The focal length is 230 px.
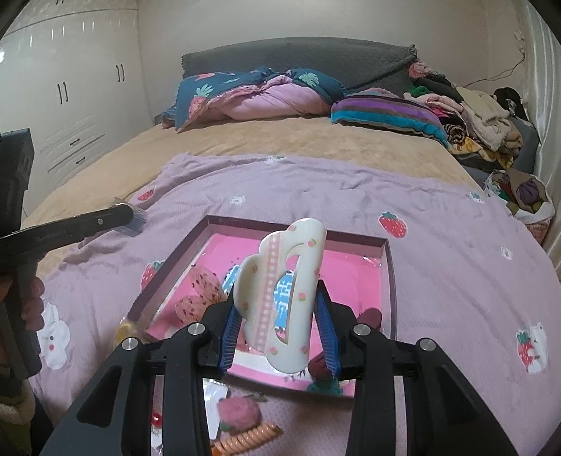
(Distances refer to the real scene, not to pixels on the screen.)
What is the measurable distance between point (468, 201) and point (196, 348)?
0.648 meters

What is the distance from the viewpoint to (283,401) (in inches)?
7.06

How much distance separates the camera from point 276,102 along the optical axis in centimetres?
109.7

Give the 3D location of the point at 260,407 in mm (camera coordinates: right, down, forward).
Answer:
(-20, 182, 175)

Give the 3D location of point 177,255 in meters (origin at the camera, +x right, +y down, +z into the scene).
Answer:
(-0.157, 0.042, 0.321)

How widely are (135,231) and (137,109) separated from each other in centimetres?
285.0

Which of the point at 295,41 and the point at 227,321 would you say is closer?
the point at 227,321

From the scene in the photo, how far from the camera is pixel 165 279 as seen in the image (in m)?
0.294

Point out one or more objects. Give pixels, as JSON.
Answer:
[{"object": "orange coil tie", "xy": [248, 438]}, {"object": "pink pompom tie", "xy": [240, 412]}]

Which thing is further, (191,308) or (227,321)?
(191,308)

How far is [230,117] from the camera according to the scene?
1193 mm

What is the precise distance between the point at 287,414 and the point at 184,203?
442 millimetres

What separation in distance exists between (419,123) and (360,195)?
0.782 meters

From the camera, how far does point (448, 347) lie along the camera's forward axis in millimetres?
193

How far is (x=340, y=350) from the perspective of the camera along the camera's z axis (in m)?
0.064

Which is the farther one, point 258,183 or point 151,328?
point 258,183

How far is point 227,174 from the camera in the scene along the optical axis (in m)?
0.568

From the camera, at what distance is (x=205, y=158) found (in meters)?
0.666
